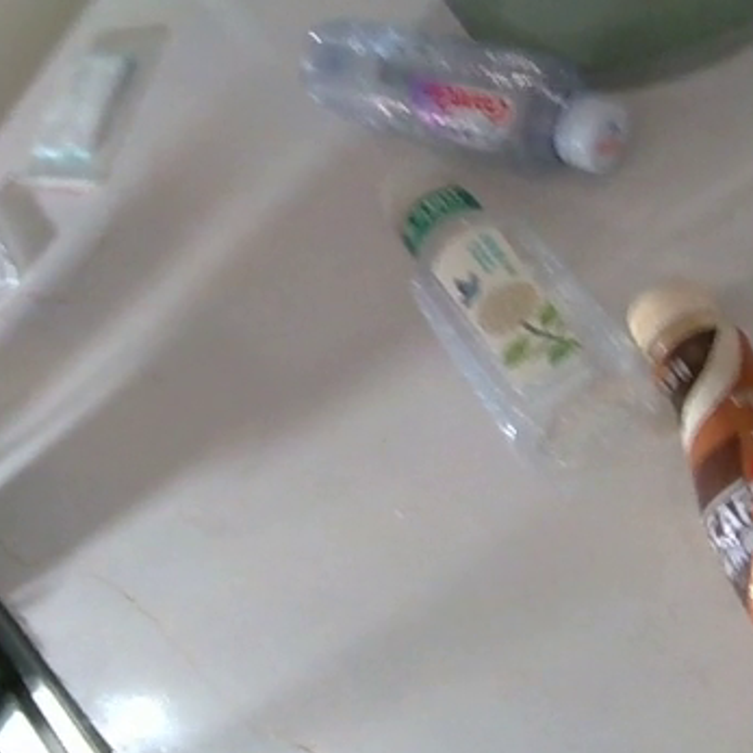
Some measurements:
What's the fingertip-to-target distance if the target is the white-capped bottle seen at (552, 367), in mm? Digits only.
217
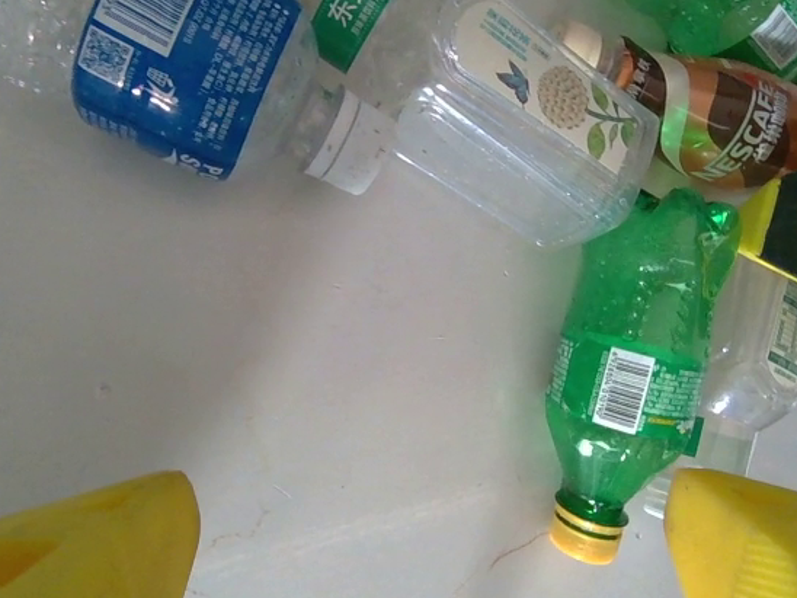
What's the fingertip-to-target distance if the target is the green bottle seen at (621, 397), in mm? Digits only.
147
